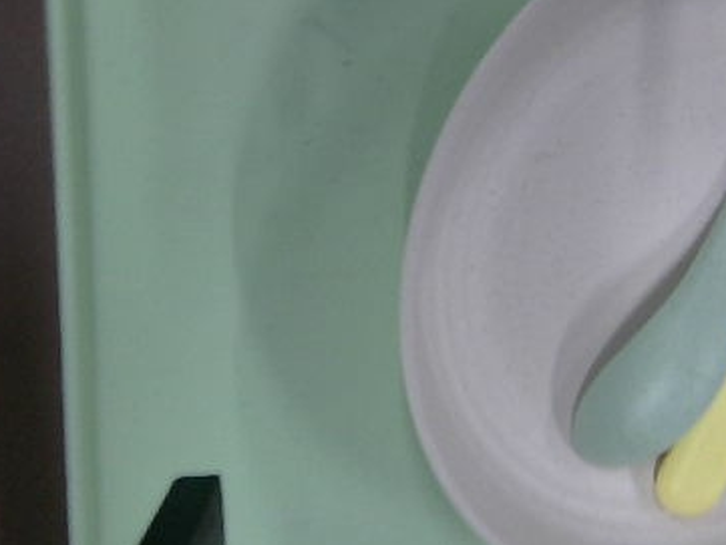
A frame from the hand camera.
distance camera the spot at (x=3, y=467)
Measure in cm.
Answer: 27.2
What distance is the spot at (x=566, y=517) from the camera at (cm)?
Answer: 29.7
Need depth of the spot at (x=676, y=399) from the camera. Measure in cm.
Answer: 28.5
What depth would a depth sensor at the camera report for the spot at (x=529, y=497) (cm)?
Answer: 29.2
